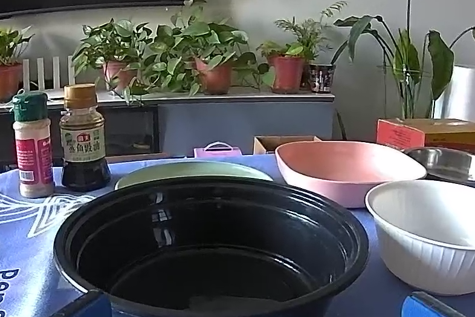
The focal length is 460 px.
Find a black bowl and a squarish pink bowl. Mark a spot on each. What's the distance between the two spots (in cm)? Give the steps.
Black bowl: pixel (218, 274), depth ≈ 26.3 cm
Squarish pink bowl: pixel (336, 157), depth ≈ 44.5 cm
Offset in the image plane ≈ 13.1 cm
Depth offset = 44.5 - 26.3 = 18.2 cm
Straight-line distance = sqrt(offset in the image plane^2 + depth offset^2) = sqrt(13.1^2 + 18.2^2) = 22.4 cm
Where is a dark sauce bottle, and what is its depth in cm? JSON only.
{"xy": [80, 124], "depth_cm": 38.0}
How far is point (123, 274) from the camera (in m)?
0.253
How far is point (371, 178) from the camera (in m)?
0.429
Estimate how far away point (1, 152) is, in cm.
143.2
